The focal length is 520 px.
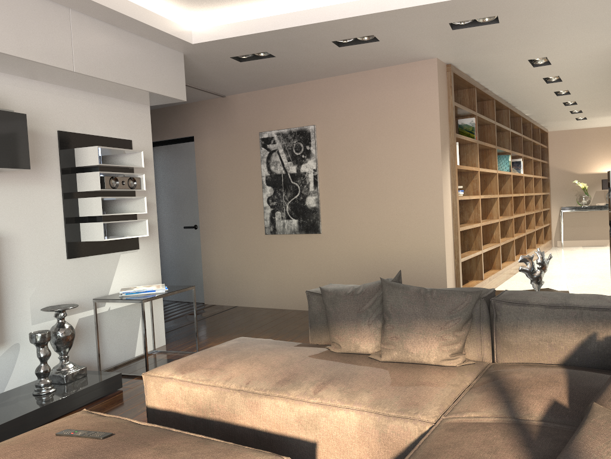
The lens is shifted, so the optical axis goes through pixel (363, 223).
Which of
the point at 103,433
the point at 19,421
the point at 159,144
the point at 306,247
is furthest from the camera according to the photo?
the point at 159,144

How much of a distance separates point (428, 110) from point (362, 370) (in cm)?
329

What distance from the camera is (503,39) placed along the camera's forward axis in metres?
4.49

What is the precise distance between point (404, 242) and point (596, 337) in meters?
3.09

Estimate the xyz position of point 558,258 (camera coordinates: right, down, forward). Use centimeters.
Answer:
(348, 61, 935)

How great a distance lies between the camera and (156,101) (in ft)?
14.4

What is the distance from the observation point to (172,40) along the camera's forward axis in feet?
13.5

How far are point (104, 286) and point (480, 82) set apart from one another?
452 centimetres

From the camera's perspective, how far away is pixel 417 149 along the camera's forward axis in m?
5.12

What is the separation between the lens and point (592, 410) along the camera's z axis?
135 cm

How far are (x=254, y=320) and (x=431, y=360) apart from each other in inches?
136

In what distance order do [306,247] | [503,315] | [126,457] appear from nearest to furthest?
[126,457]
[503,315]
[306,247]

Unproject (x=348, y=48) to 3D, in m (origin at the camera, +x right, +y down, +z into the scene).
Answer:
(-0.12, -1.52, 4.54)

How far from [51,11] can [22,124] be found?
76 cm

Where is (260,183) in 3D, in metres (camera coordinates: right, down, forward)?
(-1.18, -0.47, 6.04)

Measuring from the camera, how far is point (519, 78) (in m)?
6.04

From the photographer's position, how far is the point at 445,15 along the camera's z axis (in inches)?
151

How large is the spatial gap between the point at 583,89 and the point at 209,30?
493 cm

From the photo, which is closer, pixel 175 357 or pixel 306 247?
pixel 175 357

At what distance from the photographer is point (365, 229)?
544 cm

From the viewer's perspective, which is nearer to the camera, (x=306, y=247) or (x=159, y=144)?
(x=306, y=247)

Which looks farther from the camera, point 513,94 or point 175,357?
point 513,94

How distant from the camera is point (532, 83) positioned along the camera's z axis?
20.9 ft
